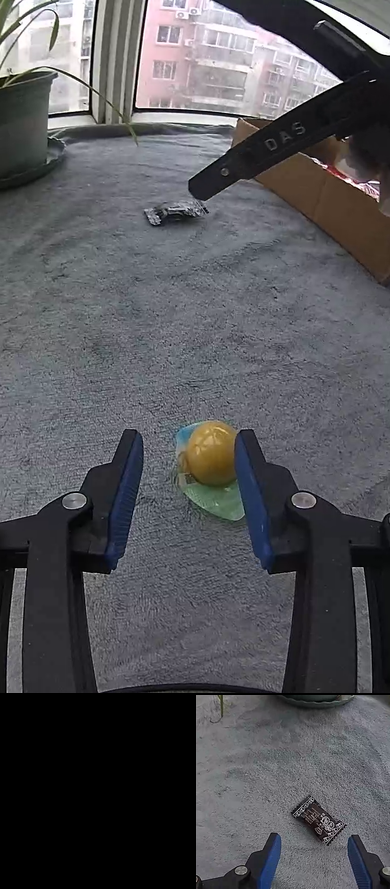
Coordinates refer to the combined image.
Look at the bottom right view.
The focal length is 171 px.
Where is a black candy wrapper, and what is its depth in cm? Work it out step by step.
Location: (318, 823)
Edges: (300, 803), (337, 835)
Size in pixels = √((337 − 300)² + (835 − 803)²) = 49 px
Physical size ≈ 5.0 cm
Depth = focal length × physical size ÷ size in pixels = 171 × 5.0 ÷ 49 = 17.4 cm
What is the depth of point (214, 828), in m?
0.16
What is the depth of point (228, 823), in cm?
16.6
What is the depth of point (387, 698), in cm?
25.1
